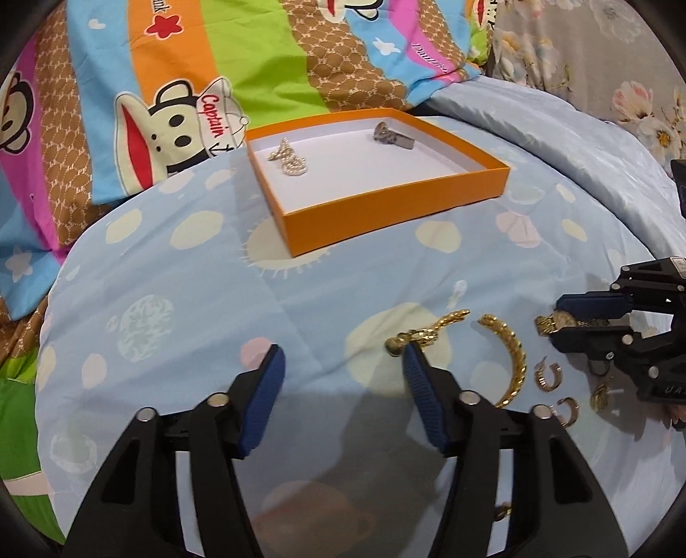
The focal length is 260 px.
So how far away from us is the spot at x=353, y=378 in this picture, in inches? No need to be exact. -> 5
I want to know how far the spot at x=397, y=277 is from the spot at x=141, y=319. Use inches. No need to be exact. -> 7
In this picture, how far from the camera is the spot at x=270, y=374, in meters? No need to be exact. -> 0.10
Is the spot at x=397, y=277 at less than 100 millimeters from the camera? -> No
